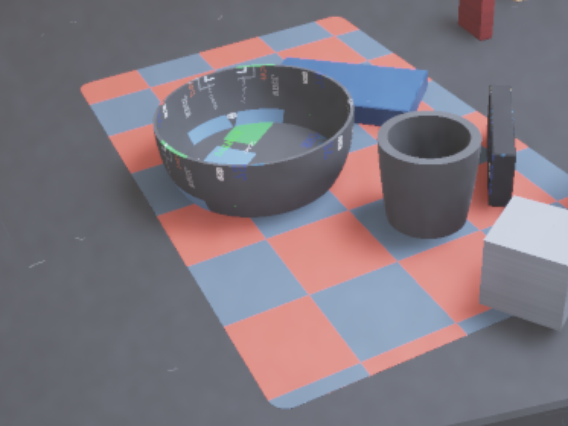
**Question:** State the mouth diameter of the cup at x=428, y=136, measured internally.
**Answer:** 4 centimeters

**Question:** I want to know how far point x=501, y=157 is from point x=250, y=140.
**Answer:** 15 centimeters

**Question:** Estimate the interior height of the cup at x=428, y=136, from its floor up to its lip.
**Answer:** 4 centimeters

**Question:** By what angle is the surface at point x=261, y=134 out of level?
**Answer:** 0 deg

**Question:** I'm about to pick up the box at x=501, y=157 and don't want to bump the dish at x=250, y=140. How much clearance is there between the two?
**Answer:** 7 centimeters

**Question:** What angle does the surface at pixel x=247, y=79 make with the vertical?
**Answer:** 3 deg

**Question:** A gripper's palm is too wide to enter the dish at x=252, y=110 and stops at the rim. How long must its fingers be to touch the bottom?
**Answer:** 4 centimeters

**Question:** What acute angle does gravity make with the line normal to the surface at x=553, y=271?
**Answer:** 90 deg

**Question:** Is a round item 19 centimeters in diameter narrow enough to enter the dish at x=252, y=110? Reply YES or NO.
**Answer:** NO

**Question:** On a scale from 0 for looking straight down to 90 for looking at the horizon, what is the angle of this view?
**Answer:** 53 deg

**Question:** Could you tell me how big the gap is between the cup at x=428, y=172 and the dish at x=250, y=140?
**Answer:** 2 centimeters

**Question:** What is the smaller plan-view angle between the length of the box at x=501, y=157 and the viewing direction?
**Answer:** 13 deg

